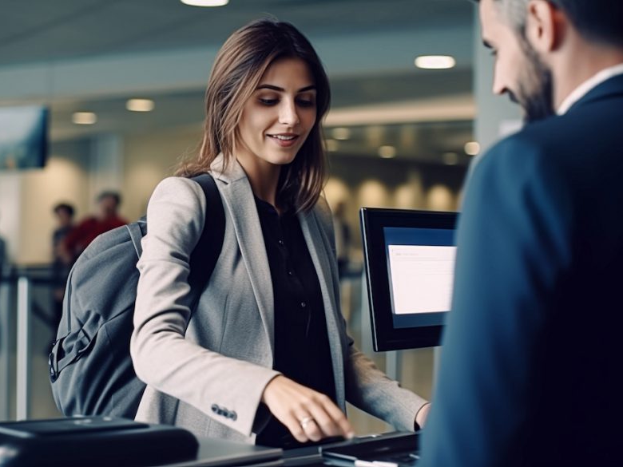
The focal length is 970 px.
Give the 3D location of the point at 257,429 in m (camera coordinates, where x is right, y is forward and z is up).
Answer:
(-0.07, 1.29, -0.26)

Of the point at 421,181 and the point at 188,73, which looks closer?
the point at 188,73

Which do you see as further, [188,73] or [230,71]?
[188,73]

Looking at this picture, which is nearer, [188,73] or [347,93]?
[188,73]

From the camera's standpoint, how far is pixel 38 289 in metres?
10.7

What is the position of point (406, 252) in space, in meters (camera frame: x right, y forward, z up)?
(0.17, 1.70, -0.03)

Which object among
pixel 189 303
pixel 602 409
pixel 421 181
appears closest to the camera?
pixel 602 409

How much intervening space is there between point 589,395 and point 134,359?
0.81 metres

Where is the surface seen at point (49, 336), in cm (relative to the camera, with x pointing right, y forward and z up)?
(-292, 1080, -115)

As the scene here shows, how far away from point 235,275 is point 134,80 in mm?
8167

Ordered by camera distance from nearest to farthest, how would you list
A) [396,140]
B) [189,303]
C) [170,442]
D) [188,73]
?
[170,442], [189,303], [188,73], [396,140]

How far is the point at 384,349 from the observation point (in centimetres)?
164

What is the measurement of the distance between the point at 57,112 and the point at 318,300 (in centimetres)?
1092

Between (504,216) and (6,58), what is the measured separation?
9690mm

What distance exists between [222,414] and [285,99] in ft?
2.04

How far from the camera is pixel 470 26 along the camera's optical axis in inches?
308

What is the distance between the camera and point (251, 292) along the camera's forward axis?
1598 millimetres

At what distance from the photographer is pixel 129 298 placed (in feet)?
5.54

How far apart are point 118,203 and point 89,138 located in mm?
5764

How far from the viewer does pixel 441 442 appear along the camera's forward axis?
78 cm

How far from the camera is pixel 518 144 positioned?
30.3 inches

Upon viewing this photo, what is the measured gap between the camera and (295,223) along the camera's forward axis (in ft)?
5.94

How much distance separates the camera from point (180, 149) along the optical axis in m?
15.7
